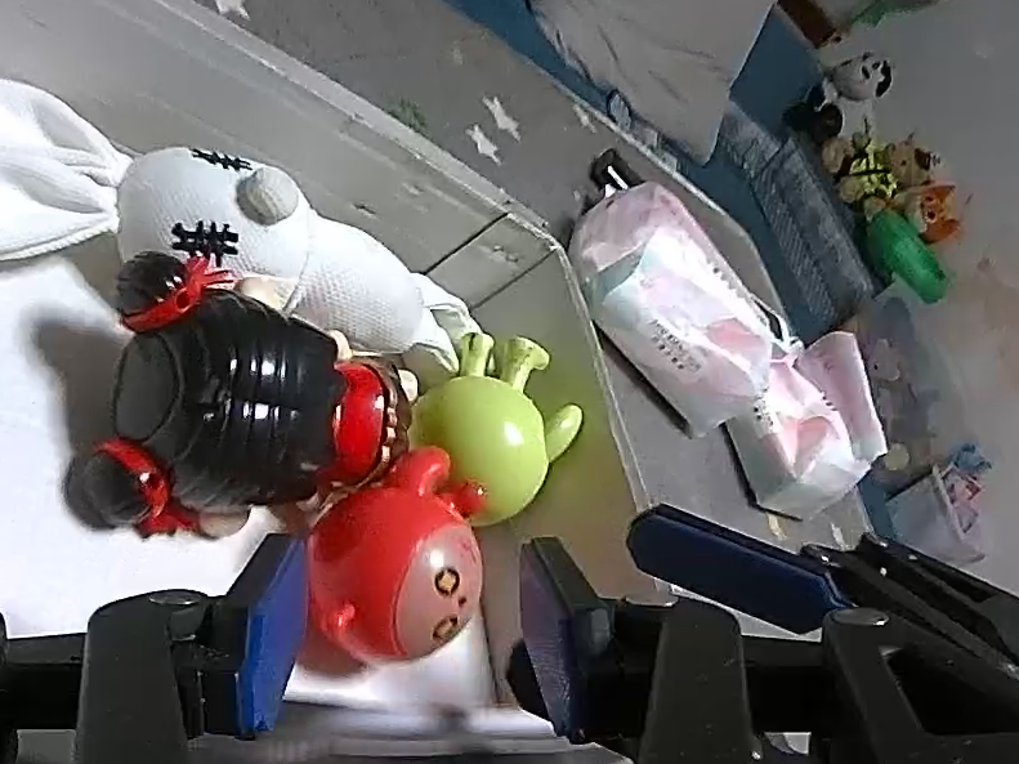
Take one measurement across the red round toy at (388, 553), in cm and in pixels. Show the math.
True size ≈ 4.9 cm
Opposite edges: (381, 480), (399, 663)
Size in pixels = √((399 − 381)² + (663 − 480)²) = 184 px
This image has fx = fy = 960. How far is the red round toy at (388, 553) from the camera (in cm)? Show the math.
Depth = focal length × true size / size in pixels = 960 × 4.9 / 184 = 25.6 cm
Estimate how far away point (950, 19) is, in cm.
232.9
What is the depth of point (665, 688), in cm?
8.5
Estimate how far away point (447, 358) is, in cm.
32.2
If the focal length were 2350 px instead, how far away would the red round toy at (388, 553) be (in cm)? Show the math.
Depth = focal length × true size / size in pixels = 2350 × 4.9 / 184 = 62.6 cm
